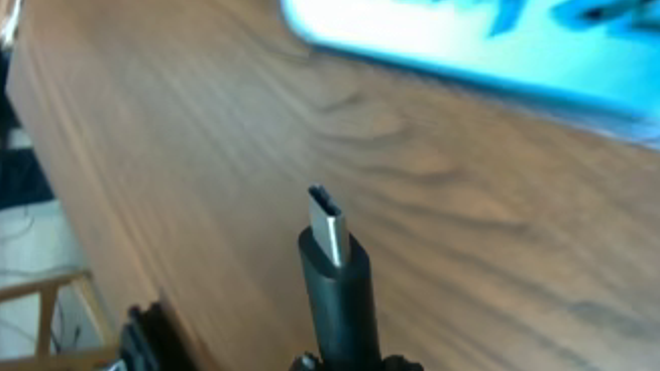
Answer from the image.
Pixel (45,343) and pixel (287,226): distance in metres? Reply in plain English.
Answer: The real-world distance between pixel (45,343) and pixel (287,226) is approximately 2.352 m.
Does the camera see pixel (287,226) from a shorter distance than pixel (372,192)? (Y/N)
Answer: N
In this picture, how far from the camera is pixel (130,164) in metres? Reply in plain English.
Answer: Measured from the camera, pixel (130,164) is 0.462 m away.
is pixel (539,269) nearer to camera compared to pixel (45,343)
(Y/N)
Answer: Y
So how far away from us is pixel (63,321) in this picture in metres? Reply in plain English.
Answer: The z-distance from the camera to pixel (63,321) is 2.409 m.
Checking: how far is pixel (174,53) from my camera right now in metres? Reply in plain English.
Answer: Relative to the camera, pixel (174,53) sits at a depth of 0.410 m.
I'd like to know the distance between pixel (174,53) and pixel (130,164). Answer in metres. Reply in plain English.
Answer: Pixel (130,164) lies at a distance from pixel (174,53) of about 0.095 m.
